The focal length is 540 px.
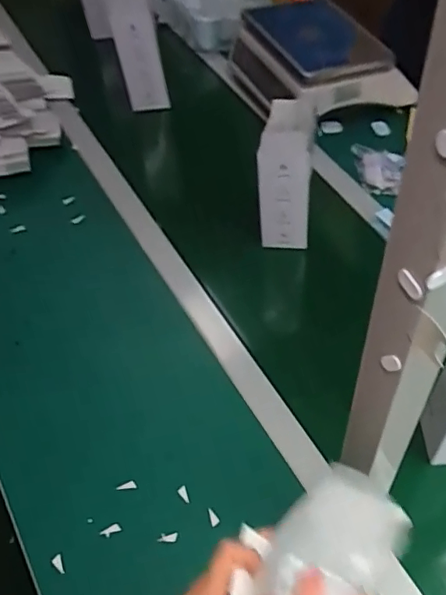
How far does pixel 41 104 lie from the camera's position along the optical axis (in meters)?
1.157

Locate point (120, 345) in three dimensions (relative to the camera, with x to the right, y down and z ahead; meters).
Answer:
(-0.165, 0.086, 0.933)

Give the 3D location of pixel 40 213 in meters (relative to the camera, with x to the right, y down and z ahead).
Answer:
(-0.286, -0.121, 0.976)

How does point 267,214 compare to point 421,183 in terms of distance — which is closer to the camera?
point 421,183

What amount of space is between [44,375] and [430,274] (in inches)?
31.61

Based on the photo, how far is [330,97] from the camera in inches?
41.48

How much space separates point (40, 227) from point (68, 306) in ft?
0.443

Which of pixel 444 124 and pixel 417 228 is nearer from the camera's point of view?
pixel 444 124

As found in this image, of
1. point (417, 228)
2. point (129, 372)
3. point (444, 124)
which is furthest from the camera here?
point (129, 372)

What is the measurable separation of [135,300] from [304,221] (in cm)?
29.3

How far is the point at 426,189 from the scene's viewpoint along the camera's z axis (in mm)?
248

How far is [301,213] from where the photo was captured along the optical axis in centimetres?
84.6

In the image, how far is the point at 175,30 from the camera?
4.624 ft

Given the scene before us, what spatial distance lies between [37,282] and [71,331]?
85mm

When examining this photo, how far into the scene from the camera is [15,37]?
4.387ft

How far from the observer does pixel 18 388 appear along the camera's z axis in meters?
0.954

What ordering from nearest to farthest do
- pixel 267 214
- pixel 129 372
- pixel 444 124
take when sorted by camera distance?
pixel 444 124
pixel 267 214
pixel 129 372

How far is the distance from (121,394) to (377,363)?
693 millimetres

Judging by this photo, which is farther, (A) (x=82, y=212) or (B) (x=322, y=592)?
(A) (x=82, y=212)

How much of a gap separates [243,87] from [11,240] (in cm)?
64.4

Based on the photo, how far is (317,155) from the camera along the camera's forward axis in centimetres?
98.2

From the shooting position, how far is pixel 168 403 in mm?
964

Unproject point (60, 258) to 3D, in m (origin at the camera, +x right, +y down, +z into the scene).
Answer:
(-0.245, -0.049, 0.920)
